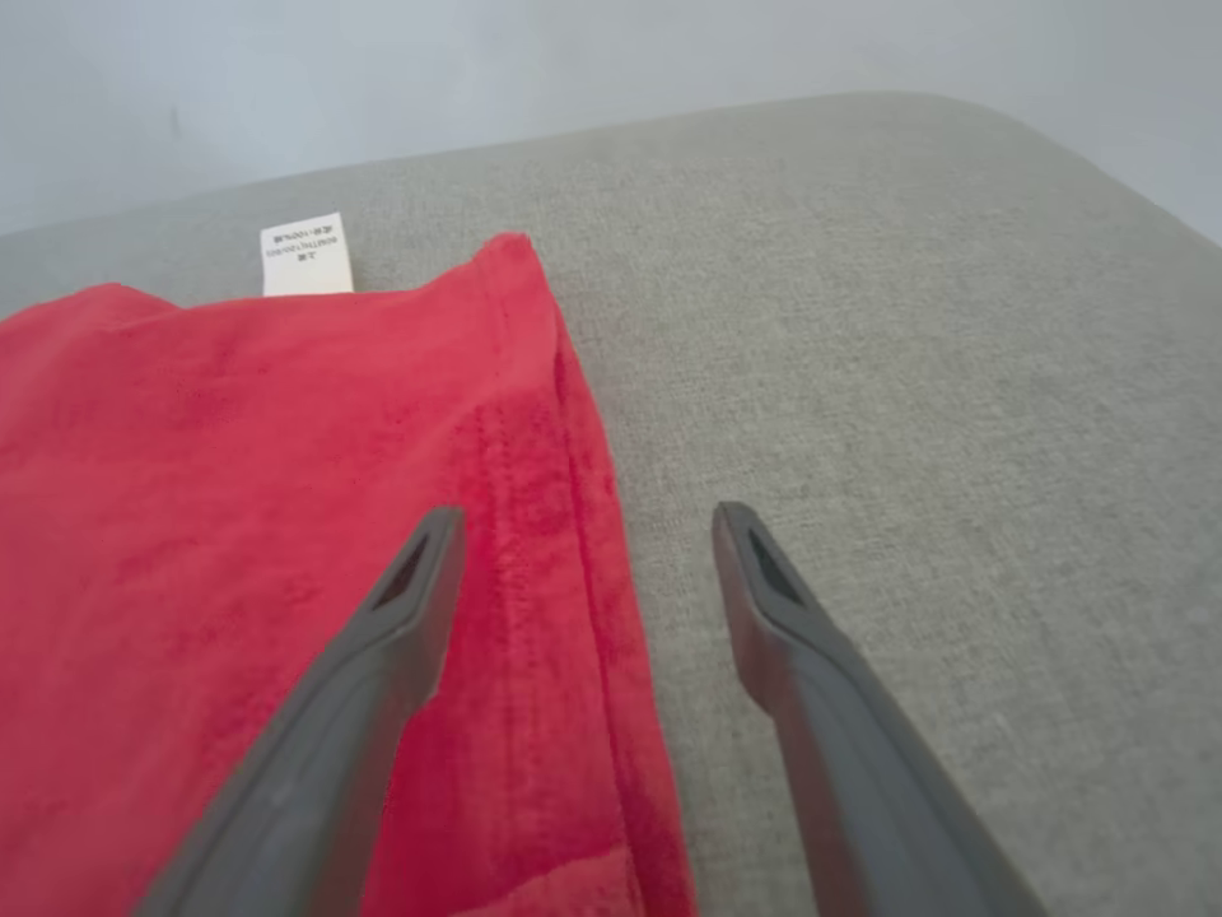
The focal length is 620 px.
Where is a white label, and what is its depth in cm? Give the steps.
Location: (307, 255)
Edges: (261, 258), (347, 252)
Size in pixels = √((347 − 261)² + (258 − 252)²) = 86 px
Real size ≈ 2.7 cm
Distance from the camera = focal length × real size ÷ size in pixels = 620 × 2.7 ÷ 86 = 19.5 cm
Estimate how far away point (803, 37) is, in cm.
40.7
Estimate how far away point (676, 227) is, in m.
0.215
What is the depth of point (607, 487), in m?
0.139
